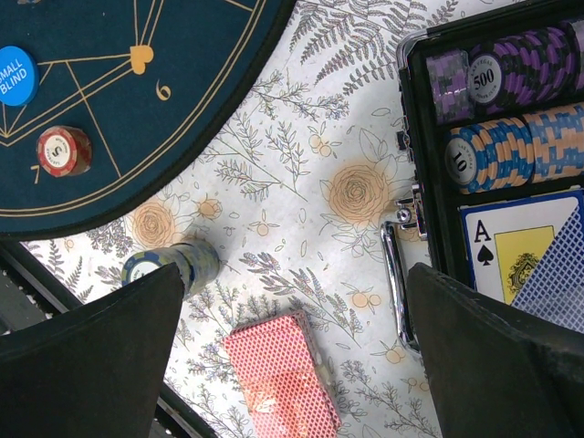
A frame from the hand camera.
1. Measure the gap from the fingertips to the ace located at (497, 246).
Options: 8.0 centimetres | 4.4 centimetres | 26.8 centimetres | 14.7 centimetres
14.7 centimetres
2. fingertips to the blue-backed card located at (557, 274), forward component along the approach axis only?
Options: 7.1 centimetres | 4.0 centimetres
4.0 centimetres
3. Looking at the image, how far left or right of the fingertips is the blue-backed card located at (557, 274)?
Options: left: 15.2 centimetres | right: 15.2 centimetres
right: 15.2 centimetres
